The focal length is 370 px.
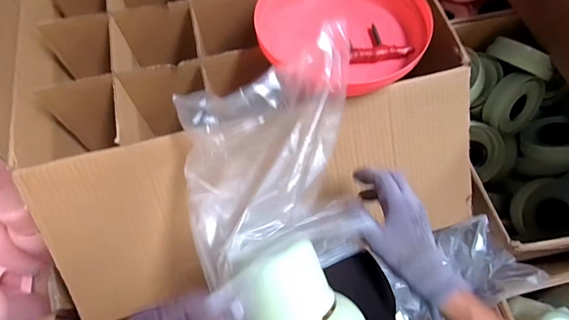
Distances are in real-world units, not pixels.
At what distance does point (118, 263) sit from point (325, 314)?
31.4 cm

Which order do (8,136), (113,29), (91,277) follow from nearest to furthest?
(8,136), (91,277), (113,29)

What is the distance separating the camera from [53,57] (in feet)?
2.013

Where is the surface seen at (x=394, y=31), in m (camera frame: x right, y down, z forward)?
(0.156, -0.183, 0.530)

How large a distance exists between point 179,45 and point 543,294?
0.781m

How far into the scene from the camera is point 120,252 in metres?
0.503

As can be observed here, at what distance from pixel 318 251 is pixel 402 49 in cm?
28.9

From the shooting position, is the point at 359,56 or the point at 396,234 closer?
the point at 396,234

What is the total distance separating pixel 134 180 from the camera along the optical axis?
478 millimetres

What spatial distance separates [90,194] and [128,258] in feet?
0.337

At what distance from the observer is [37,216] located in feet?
1.507

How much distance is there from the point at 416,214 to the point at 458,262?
0.264 meters

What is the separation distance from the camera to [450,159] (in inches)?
21.87

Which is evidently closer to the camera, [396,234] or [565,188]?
[396,234]

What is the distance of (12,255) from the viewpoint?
0.755 metres

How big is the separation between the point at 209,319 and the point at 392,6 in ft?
1.572

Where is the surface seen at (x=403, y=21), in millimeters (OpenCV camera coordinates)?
(168, -195, 529)

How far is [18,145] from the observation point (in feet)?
1.535

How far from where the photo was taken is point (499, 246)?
0.558 metres

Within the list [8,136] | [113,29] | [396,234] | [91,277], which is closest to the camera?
[396,234]

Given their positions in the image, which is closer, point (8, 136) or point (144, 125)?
point (8, 136)

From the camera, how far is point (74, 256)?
0.489 m

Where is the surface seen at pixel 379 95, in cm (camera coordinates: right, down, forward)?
(12.6, -8.5, 49.6)
